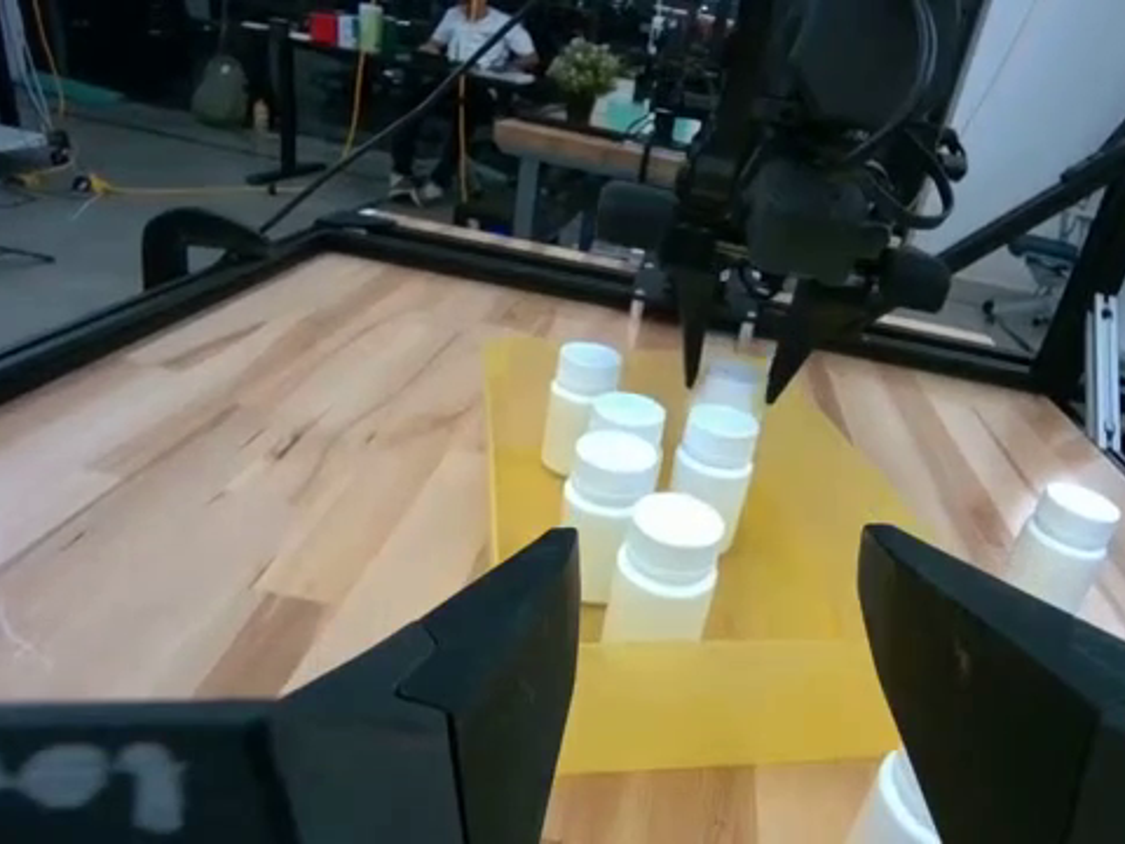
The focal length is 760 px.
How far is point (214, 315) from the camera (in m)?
0.543
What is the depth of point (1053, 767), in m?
0.062
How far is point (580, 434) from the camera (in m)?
0.424
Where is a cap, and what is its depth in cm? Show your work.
Position in the image: (589, 371)
Opposite edges: (560, 365), (620, 372)
Span in the image = √((620 − 560)² + (372 − 365)²) = 60 px
Real span ≈ 3.3 cm
Distance from the camera = focal length × real span ÷ span in the image = 760 × 3.3 ÷ 60 = 41.8 cm
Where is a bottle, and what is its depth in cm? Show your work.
Position in the image: (666, 554)
Opposite edges: (616, 562), (715, 582)
Span in the image = √((715 − 616)² + (582 − 562)²) = 101 px
Real span ≈ 3.8 cm
Distance from the camera = focal length × real span ÷ span in the image = 760 × 3.8 ÷ 101 = 28.6 cm
